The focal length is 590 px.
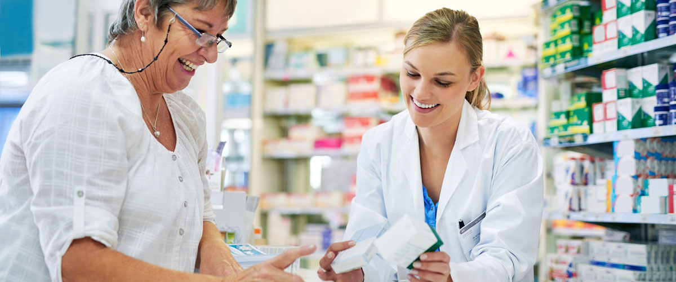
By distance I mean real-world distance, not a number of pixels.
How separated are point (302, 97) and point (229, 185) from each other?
1.19 m

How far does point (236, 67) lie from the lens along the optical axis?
5.99m

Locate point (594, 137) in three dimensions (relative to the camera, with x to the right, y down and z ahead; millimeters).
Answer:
(1170, -17, 2699)

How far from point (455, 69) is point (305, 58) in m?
3.66

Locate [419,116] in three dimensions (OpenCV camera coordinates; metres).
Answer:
(0.27, -0.08, 1.95)

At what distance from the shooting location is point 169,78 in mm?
1505

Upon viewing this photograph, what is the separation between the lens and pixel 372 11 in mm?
5250

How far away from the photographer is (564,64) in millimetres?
2885

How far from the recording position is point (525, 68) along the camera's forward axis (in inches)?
188

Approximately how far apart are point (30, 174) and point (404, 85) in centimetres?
116

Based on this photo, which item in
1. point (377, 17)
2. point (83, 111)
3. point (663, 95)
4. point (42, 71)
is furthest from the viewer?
point (377, 17)

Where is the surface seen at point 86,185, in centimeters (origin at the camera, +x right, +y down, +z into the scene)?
(-51, 9, 120)

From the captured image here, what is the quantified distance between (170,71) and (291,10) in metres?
4.21

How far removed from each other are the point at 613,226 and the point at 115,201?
2.43 m

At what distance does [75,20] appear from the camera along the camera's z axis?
3.72 meters

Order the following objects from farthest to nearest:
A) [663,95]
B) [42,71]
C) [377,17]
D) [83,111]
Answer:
[377,17], [42,71], [663,95], [83,111]

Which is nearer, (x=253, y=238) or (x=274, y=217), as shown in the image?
(x=253, y=238)

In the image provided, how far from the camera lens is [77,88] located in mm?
1247

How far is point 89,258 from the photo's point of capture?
1180 millimetres

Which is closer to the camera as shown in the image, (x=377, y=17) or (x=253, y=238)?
(x=253, y=238)

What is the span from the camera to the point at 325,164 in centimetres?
538

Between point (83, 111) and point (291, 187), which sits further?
point (291, 187)

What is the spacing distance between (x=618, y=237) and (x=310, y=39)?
3.50m
